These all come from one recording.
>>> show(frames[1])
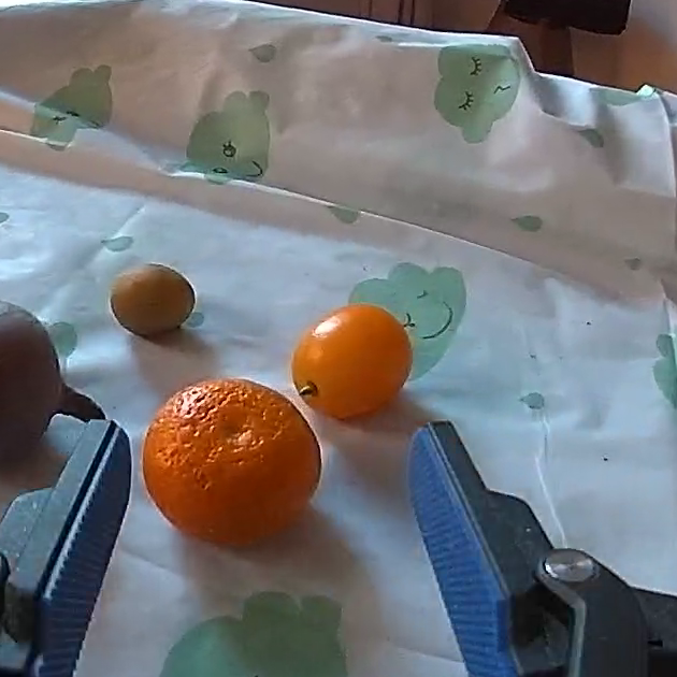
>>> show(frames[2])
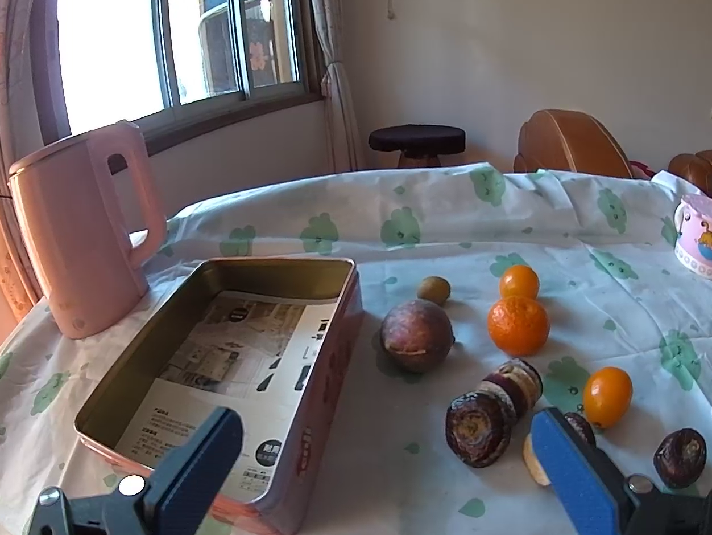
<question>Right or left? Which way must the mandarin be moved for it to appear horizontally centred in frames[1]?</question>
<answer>Right</answer>
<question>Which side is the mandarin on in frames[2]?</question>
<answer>Right</answer>
